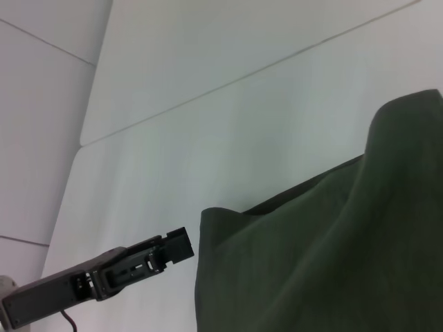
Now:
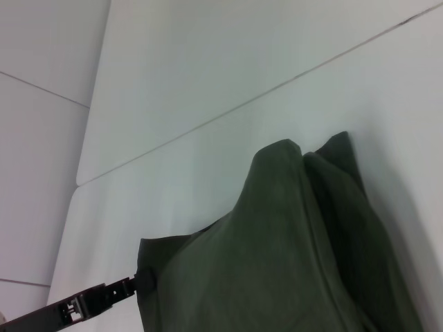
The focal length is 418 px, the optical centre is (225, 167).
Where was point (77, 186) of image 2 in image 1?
[81, 146]
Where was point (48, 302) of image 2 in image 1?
[46, 263]
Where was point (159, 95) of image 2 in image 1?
[170, 55]
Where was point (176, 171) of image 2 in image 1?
[186, 135]
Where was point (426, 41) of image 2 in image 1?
out of view
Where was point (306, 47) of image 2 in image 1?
[337, 7]
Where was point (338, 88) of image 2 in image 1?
[370, 52]
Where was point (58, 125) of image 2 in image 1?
[62, 82]
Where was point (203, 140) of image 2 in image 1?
[217, 104]
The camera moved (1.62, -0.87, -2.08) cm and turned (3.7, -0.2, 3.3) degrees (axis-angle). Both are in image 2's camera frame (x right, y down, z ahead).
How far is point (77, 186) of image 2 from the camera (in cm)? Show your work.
Match in image 1: (81, 146)
Lens distortion: small
Corrected for the turn = (81, 146) rotated by (-3.7, 0.2, -3.3) degrees = (83, 181)
Parallax in x = 83 - 77 = 6 px, too small to triangulate
Depth ≈ 91.4 cm
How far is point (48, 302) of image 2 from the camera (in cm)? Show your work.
Match in image 1: (46, 263)
Lens distortion: small
Corrected for the turn = (46, 263) rotated by (-3.7, 0.2, -3.3) degrees = (51, 302)
Parallax in x = 51 - 48 = 3 px, too small to triangulate
Depth ≈ 81.5 cm
